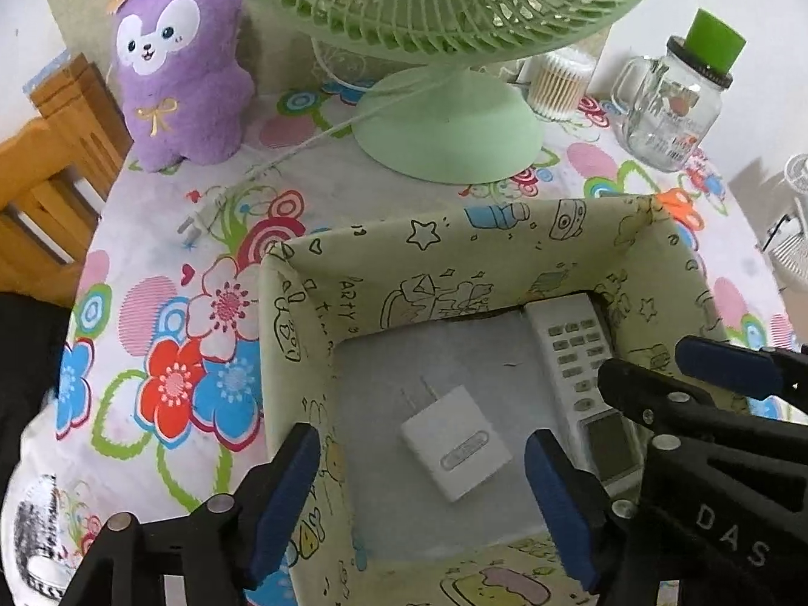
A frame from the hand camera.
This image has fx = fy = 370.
> If a laser pointer held at the white charger put its dot on the purple plush, in which direction across the image was it shining, right or left?
left
> Treated as a south-up map, would the purple plush lie to the north of the white charger?
no
> From the camera's view, which side of the green desk fan faces away from the purple plush, right or left, so a sideways reach there won't hit the purple plush?
right
> If a background remover erased everything farther away than the nearer of the green desk fan and the white charger, would the green desk fan survive?
no
> If the camera's near clipping plane were pushed steadily outward, which of the green desk fan or the white charger would get clipped first?
the white charger
